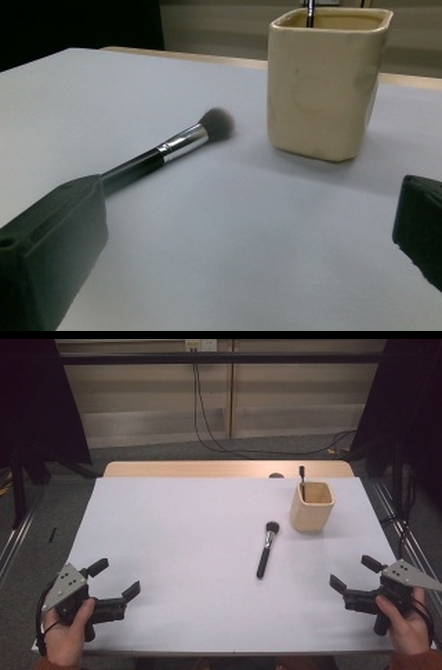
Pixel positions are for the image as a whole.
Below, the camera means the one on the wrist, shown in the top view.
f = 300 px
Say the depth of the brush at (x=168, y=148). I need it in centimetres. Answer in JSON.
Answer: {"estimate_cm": 27.2}
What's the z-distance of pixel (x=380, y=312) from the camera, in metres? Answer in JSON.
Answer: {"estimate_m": 0.153}
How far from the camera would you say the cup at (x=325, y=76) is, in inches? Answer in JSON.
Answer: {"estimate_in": 8.4}
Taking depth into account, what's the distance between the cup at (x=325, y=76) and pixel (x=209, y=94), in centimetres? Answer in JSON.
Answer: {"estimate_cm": 20.6}
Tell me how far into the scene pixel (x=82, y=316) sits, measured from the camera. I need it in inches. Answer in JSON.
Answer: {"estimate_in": 6.5}
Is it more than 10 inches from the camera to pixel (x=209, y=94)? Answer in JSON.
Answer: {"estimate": true}
